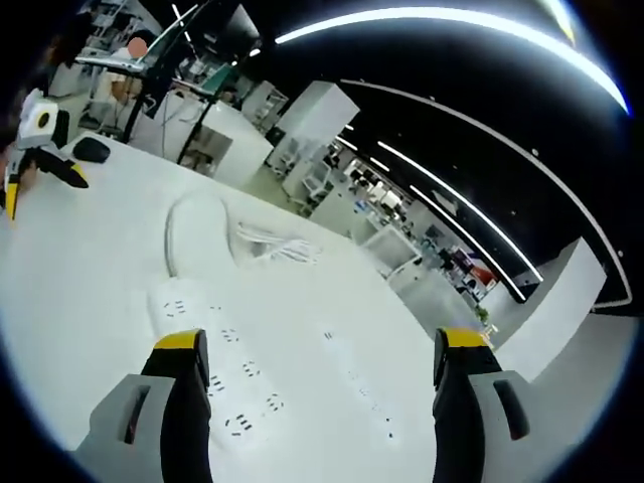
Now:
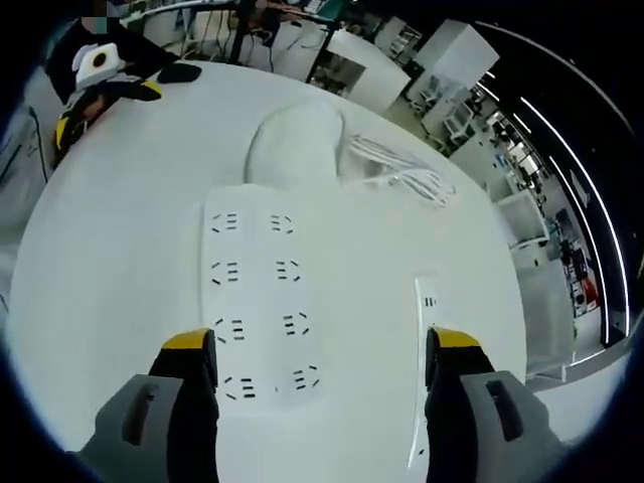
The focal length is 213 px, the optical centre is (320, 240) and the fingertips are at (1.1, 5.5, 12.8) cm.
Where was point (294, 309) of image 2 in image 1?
[246, 359]
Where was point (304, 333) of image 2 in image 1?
[258, 373]
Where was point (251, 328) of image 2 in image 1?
[224, 379]
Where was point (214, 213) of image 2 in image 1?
[164, 303]
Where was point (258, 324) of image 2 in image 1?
[228, 375]
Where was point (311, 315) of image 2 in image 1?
[257, 361]
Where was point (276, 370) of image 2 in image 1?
[251, 403]
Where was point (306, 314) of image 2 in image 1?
[253, 361]
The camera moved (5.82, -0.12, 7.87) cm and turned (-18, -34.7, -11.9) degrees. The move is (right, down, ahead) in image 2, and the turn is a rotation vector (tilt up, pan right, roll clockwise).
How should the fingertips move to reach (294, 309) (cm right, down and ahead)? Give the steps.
In image 1: (246, 359)
Lens distortion: too large to triangulate
Depth ≈ 16.5 cm
Right of the camera ≈ -2.1 cm
Down from the camera ≈ 5.6 cm
From the fingertips = (right, down, depth) − fingertips = (-2.1, 5.6, 16.5) − (1.1, 5.5, 12.8) = (-3.2, 0.1, 3.7) cm
Between the fingers? no
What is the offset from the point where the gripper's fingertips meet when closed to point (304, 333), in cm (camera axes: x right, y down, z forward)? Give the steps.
In image 1: (258, 373)
Lens distortion: too large to triangulate
Depth ≈ 16.0 cm
Right of the camera ≈ -1.3 cm
Down from the camera ≈ 7.5 cm
From the fingertips = (right, down, depth) − fingertips = (-1.3, 7.5, 16.0) − (1.1, 5.5, 12.8) = (-2.4, 2.0, 3.2) cm
Between the fingers? no
